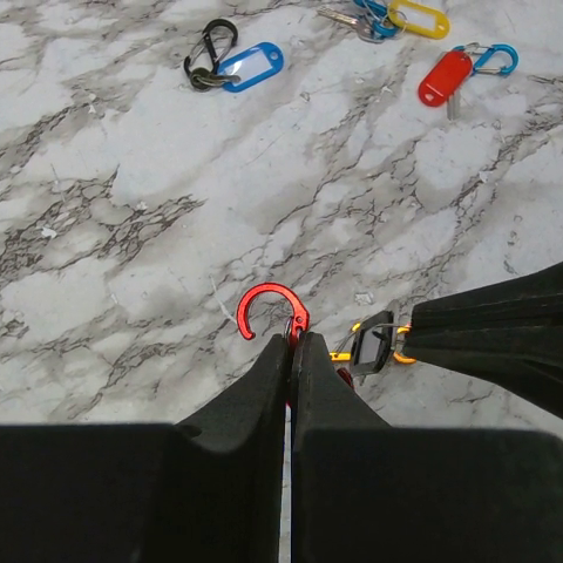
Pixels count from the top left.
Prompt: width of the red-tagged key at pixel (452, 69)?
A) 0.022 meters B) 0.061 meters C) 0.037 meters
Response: A

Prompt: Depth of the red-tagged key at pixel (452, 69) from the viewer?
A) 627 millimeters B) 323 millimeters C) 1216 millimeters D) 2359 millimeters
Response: B

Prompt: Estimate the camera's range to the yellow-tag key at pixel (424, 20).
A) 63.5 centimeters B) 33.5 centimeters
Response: B

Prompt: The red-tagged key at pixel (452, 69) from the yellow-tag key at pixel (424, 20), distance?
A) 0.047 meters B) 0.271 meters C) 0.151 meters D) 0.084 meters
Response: A

